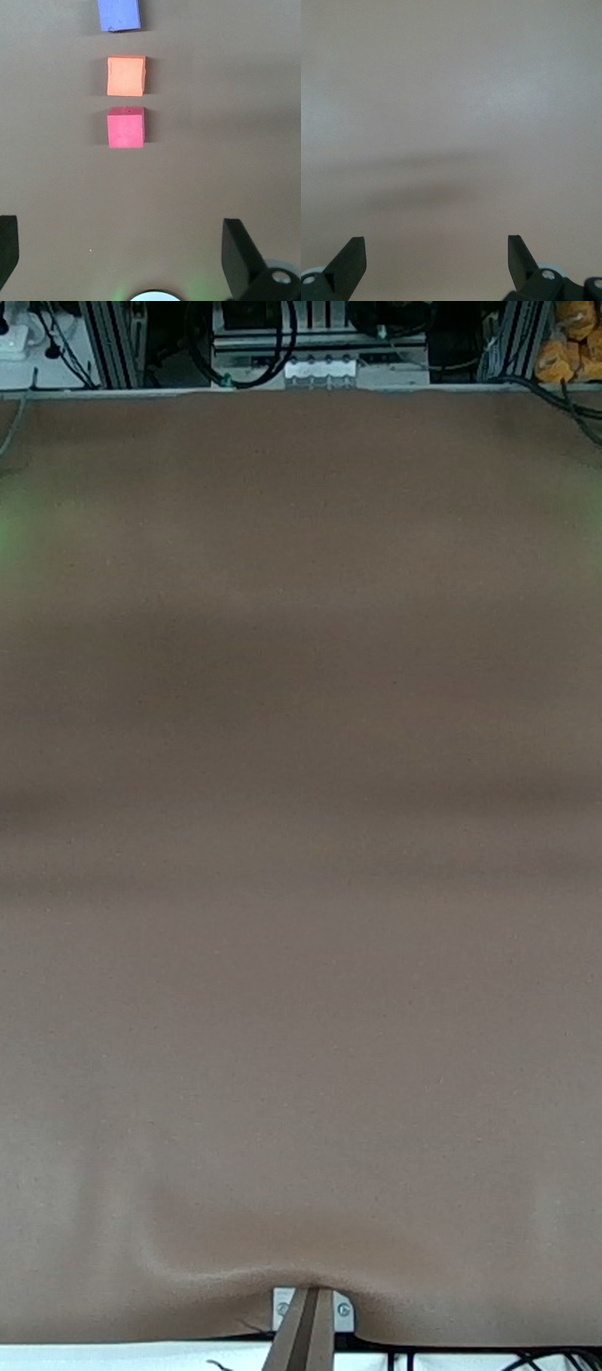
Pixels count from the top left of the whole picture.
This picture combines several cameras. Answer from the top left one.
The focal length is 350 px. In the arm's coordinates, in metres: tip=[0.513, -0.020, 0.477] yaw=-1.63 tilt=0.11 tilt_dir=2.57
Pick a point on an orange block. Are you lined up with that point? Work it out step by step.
Orange block: pixel (125, 76)
Spot straight below the gripper: (150, 93)
Offset right in the image ~ -0.039 m
Offset up in the image ~ 0.037 m
Image right, in the arm's axes = (cos(yaw), sin(yaw)) = (cos(-1.63), sin(-1.63)) = (-0.059, -0.998)
Image up, in the arm's axes = (-sin(yaw), cos(yaw)) = (0.998, -0.059)
Move = offset right * image right + offset up * image up = -0.039 * (-0.059, -0.998) + 0.037 * (0.998, -0.059) = (0.039, 0.037) m
Target = tip + move = (0.513, -0.020) + (0.039, 0.037) = (0.552, 0.017) m
Distance to move = sqrt(0.039**2 + 0.037**2) = 0.054 m
Lined up (within 0.02 m)? 0.054 >= 0.02, so no
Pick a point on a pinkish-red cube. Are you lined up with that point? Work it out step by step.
Pinkish-red cube: pixel (125, 127)
Spot straight below the gripper: (150, 93)
Offset right in the image ~ -0.042 m
Offset up in the image ~ -0.052 m
Image right, in the arm's axes = (cos(yaw), sin(yaw)) = (cos(-1.63), sin(-1.63)) = (-0.059, -0.998)
Image up, in the arm's axes = (-sin(yaw), cos(yaw)) = (0.998, -0.059)
Move = offset right * image right + offset up * image up = -0.042 * (-0.059, -0.998) + (-0.052) * (0.998, -0.059) = (-0.049, 0.045) m
Target = tip + move = (0.513, -0.020) + (-0.049, 0.045) = (0.464, 0.025) m
Distance to move = sqrt((-0.049)**2 + 0.045**2) = 0.067 m
Lined up (within 0.02 m)? 0.067 >= 0.02, so no
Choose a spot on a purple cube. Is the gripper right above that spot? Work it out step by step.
Purple cube: pixel (120, 12)
Spot straight below the gripper: (150, 93)
Offset right in the image ~ -0.043 m
Offset up in the image ~ 0.141 m
Image right, in the arm's axes = (cos(yaw), sin(yaw)) = (cos(-1.63), sin(-1.63)) = (-0.059, -0.998)
Image up, in the arm's axes = (-sin(yaw), cos(yaw)) = (0.998, -0.059)
Move = offset right * image right + offset up * image up = -0.043 * (-0.059, -0.998) + 0.141 * (0.998, -0.059) = (0.143, 0.035) m
Target = tip + move = (0.513, -0.020) + (0.143, 0.035) = (0.656, 0.015) m
Distance to move = sqrt(0.143**2 + 0.035**2) = 0.147 m
Lined up (within 0.02 m)? 0.147 >= 0.02, so no
